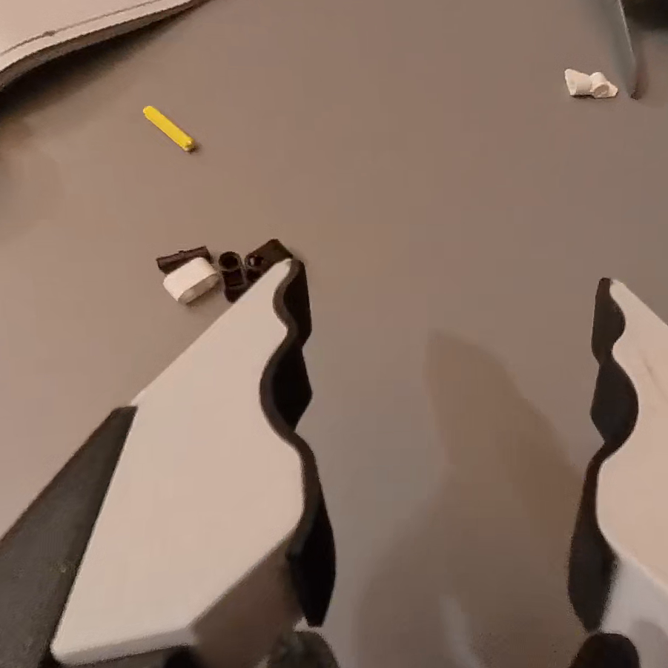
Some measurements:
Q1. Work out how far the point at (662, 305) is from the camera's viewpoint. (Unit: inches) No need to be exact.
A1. 8 inches

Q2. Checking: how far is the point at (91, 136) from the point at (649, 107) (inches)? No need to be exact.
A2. 9 inches

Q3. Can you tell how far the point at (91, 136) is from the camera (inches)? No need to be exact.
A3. 9 inches

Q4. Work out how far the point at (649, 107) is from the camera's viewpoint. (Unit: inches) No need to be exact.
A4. 9 inches

